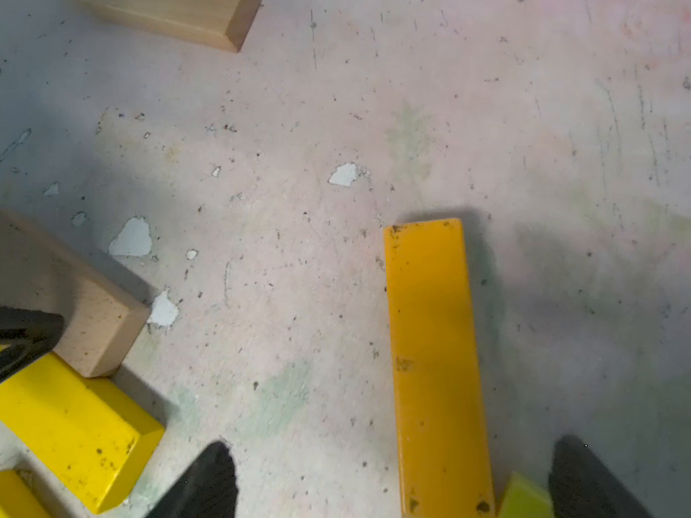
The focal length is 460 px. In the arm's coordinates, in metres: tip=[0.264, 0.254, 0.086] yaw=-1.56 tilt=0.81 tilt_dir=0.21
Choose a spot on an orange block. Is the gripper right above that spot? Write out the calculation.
Orange block: at (431, 340)
Going straight down, the gripper lands at: (419, 422)
Offset right in the image ≈ 0.004 m
Offset up in the image ≈ 0.024 m
Image right, in the arm's axes = (cos(yaw), sin(yaw)) = (cos(-1.56), sin(-1.56)) = (0.011, -1.000)
Image up, in the arm's axes = (-sin(yaw), cos(yaw)) = (1.000, 0.011)
Move = offset right * image right + offset up * image up = 0.004 * (0.011, -1.000) + 0.024 * (1.000, 0.011) = (0.024, -0.004) m
Goal = tip + move = (0.264, 0.254) + (0.024, -0.004) = (0.288, 0.250) m
Length of the move = sqrt(0.024^2 + (-0.004)^2) = 0.024 m
Lined up (within 0.02 m)? 0.024 >= 0.02, so no
